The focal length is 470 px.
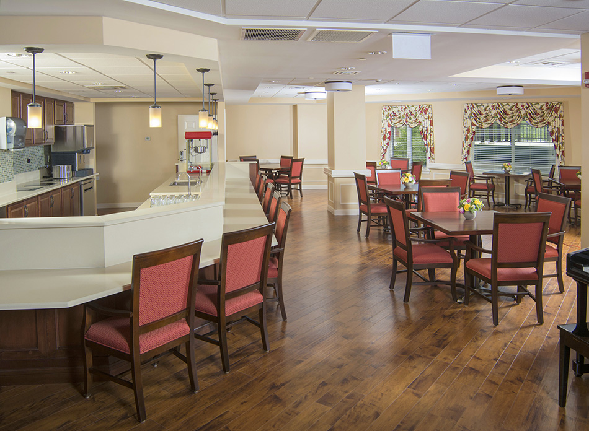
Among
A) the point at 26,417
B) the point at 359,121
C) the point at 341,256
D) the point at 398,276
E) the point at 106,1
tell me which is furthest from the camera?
the point at 359,121

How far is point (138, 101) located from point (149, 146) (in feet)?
3.26

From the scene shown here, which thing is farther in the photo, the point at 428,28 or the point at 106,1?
the point at 428,28

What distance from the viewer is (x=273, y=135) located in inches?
536

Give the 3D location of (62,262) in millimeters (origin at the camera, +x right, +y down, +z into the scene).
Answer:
(-1490, 301, 3018)

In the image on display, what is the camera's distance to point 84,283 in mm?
2688

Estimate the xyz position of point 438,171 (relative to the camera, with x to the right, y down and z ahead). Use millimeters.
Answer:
(3653, -1108, 11883)

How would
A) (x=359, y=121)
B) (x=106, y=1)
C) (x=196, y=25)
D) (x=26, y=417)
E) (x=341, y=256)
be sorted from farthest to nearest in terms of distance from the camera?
1. (x=359, y=121)
2. (x=341, y=256)
3. (x=196, y=25)
4. (x=106, y=1)
5. (x=26, y=417)

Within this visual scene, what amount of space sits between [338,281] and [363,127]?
188 inches

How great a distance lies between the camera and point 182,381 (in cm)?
291

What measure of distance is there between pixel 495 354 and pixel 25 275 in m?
3.09

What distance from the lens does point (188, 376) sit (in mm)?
2984

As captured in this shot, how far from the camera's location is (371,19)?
380 centimetres

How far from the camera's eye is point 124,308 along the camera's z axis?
3.04 meters

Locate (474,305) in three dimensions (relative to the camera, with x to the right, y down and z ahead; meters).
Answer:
(1.61, 0.81, 4.19)

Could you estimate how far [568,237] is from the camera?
6.93 meters

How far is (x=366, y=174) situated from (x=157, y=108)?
18.0 feet

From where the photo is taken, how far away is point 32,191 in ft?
22.3

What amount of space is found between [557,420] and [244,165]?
7976 millimetres

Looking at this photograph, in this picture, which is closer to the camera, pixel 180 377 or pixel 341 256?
pixel 180 377

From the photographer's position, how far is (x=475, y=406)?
258 centimetres

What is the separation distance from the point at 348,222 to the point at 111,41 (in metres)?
5.67

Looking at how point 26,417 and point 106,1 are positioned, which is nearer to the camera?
point 26,417
